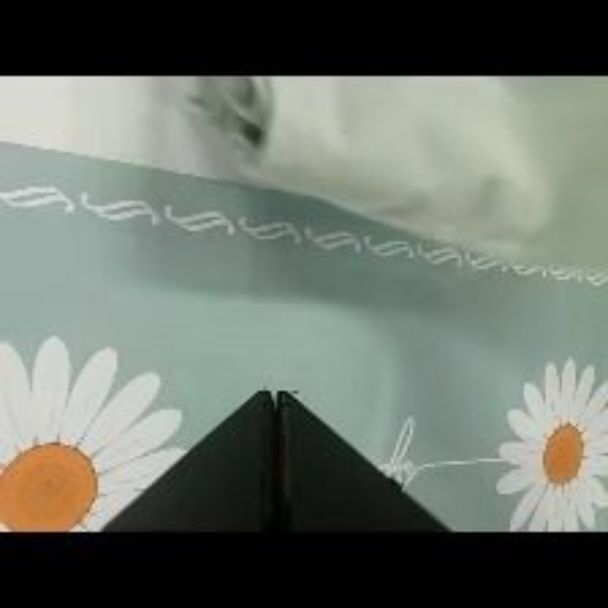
### closer one? pixel (194, 199) / pixel (373, 351)
Format: JSON
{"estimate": "pixel (194, 199)"}

### Which object has the greater depth, pixel (413, 229) or pixel (253, 169)? Format: JSON
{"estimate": "pixel (413, 229)"}

### Tell me if pixel (544, 441) is farther away than pixel (69, 332). Format: JSON
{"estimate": true}

### Depth estimate for pixel (256, 378), please. Report lengths in cm. A rough figure will do. Format: JSON
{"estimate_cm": 30}

### Determine the distance from pixel (256, 378) to pixel (194, 199). Report lengths in cm. A rough figure will do. Format: JSON
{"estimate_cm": 9}

